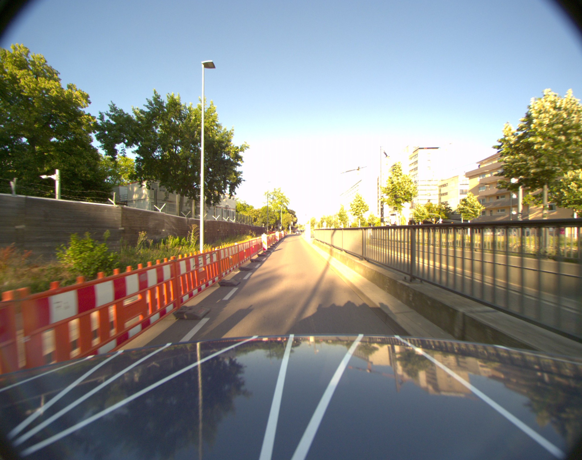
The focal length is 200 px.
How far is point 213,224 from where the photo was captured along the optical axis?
16385mm

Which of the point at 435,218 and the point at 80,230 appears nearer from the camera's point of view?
the point at 80,230

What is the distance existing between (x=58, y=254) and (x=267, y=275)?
21.0 feet

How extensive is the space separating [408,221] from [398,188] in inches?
2852

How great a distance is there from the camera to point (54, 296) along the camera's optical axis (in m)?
4.38

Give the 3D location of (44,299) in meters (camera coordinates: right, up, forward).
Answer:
(-5.14, -1.40, 4.25)

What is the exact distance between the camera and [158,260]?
302 inches

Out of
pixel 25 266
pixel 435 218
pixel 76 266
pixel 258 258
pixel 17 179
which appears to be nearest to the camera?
pixel 76 266

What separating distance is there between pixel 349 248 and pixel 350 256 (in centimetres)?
49

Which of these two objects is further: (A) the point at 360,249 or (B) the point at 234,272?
(B) the point at 234,272

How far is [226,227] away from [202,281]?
50.0 feet

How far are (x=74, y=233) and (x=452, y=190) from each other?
328 feet

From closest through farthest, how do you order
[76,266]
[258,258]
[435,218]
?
[76,266], [258,258], [435,218]

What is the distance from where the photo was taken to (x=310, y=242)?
22.8 m

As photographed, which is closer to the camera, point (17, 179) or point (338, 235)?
point (338, 235)

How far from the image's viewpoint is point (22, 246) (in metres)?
5.61

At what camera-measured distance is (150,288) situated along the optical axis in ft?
10.4

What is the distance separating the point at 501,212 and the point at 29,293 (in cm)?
6185

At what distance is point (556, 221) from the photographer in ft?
105

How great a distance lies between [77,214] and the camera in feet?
21.4

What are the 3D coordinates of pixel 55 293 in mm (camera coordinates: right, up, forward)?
(-5186, -1331, 4477)

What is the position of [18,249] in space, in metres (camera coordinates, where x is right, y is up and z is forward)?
(-7.43, -0.47, 5.56)

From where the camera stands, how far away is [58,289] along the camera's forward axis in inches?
177
